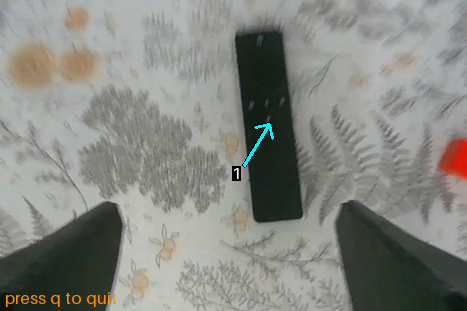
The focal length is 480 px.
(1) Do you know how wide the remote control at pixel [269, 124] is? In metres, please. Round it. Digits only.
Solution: 0.04
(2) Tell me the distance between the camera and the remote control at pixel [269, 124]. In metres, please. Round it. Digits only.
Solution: 0.36
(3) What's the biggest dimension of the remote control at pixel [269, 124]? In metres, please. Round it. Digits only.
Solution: 0.15
